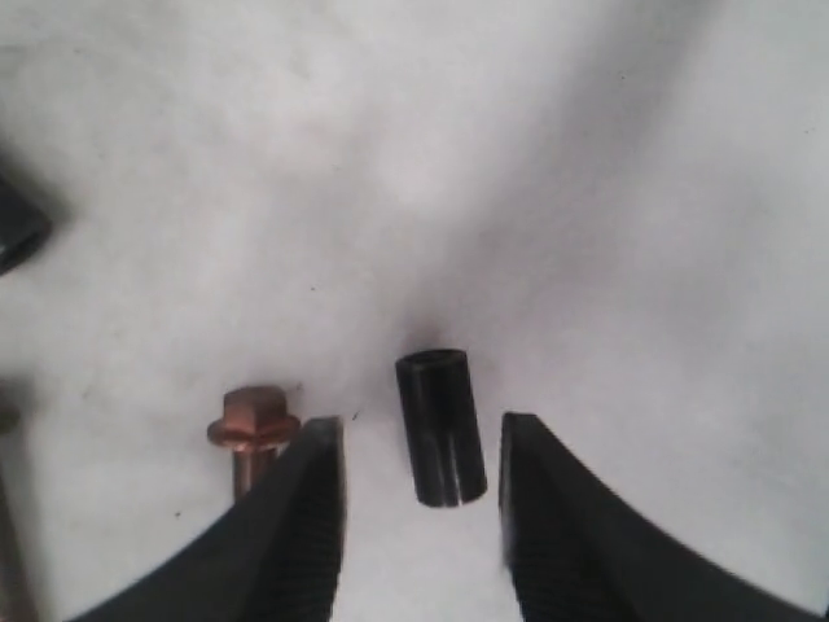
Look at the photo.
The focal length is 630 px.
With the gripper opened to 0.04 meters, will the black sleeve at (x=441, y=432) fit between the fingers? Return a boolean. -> True
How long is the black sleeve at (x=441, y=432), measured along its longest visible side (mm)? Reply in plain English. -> The length of the black sleeve at (x=441, y=432) is about 35 millimeters.
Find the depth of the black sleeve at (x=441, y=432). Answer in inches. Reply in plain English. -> The camera sees the black sleeve at (x=441, y=432) at a depth of 5.5 inches.
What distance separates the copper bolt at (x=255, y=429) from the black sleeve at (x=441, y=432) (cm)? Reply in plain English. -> The vector from the copper bolt at (x=255, y=429) to the black sleeve at (x=441, y=432) has a length of 4.0 centimeters.
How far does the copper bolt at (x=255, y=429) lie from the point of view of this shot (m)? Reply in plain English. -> The distance between the lens and the copper bolt at (x=255, y=429) is 0.133 meters.
